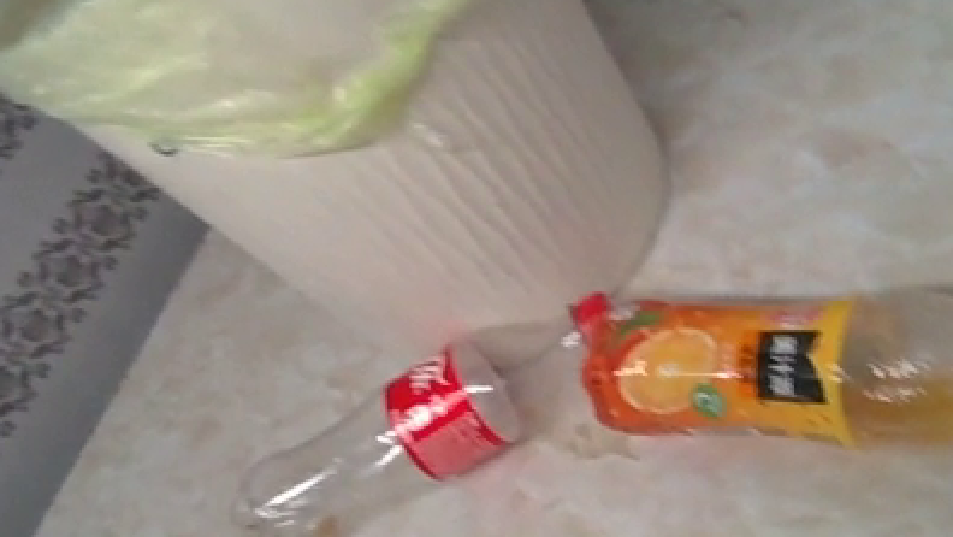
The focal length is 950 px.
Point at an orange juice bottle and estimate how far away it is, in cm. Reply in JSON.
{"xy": [913, 367], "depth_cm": 35.6}
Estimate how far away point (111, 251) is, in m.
0.898
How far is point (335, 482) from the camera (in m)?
0.515
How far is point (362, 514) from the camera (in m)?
0.554
